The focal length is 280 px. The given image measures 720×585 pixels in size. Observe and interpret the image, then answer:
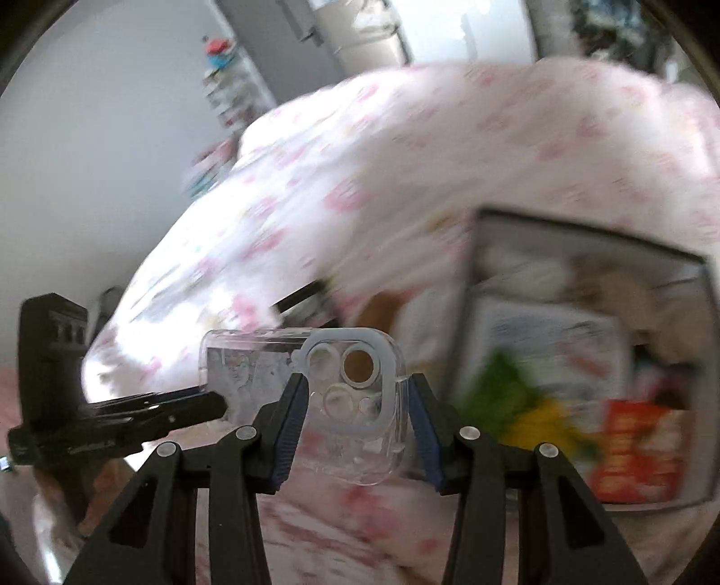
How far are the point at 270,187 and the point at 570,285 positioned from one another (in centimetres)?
61.5

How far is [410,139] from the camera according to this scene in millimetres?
502

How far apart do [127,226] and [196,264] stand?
155.3 cm

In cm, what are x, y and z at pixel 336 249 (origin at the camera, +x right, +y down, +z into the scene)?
(-3.0, -8.0, 40.6)

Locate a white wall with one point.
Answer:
(90, 180)

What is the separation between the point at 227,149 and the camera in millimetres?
1623

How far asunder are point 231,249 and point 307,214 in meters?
0.170

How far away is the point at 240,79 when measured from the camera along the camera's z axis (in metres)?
1.618

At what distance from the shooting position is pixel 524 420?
182 millimetres

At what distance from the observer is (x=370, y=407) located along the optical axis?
0.408ft

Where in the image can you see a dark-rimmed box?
[585,243]

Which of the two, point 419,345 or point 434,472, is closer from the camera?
point 434,472

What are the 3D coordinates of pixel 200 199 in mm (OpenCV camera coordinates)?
(-405, -269, 596)

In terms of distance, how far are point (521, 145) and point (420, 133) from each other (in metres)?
0.220

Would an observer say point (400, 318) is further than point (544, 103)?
No

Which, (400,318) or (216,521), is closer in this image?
(216,521)

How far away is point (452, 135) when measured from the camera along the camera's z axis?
478 mm

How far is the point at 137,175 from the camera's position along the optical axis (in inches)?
51.43

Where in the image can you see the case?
[351,450]

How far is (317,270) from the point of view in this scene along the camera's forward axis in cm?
39.9
